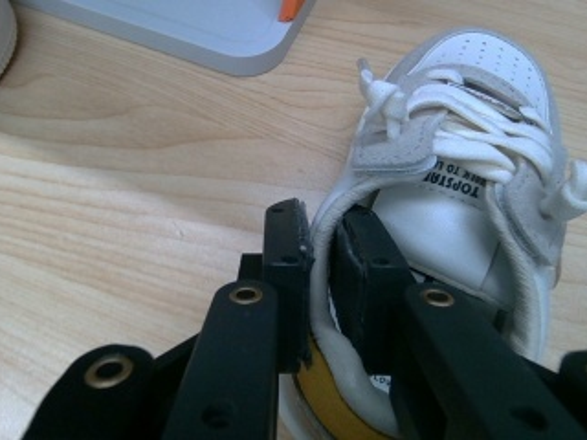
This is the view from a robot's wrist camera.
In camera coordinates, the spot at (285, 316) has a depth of 8 cm.
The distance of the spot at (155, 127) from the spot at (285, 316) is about 13 cm.
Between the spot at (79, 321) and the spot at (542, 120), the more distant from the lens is the spot at (79, 321).
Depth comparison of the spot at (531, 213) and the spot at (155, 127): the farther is the spot at (155, 127).
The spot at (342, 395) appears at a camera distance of 8 cm.
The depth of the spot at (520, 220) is 8 cm.
